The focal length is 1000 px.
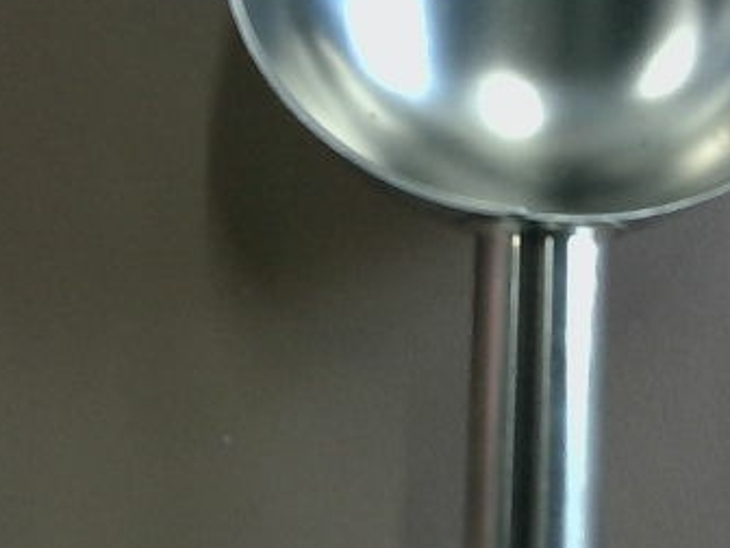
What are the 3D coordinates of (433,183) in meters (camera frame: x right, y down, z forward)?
(0.010, -0.013, 0.145)

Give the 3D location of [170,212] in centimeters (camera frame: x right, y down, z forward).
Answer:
(-3.6, -1.2, 18.8)

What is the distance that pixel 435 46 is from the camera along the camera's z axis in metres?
0.153

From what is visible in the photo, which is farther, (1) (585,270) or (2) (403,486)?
(2) (403,486)

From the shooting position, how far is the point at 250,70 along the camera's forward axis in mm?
187

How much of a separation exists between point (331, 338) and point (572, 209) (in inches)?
2.36

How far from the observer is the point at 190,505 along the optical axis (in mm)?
189

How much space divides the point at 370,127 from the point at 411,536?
79mm

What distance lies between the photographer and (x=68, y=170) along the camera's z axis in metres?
0.190

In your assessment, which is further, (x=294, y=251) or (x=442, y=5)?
(x=294, y=251)

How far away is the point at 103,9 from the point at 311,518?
4.02 inches

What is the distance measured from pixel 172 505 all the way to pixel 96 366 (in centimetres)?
2.9

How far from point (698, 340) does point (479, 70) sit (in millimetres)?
67

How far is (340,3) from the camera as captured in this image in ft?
0.495

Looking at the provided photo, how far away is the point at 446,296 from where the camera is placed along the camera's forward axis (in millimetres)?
185

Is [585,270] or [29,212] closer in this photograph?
[585,270]

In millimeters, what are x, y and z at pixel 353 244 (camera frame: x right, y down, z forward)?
(-2, -5, 186)

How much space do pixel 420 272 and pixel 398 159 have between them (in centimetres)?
4.3

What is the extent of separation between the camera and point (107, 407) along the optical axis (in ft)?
0.622

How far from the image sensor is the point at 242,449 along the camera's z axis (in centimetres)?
18.8

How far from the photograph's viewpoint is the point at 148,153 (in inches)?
7.42
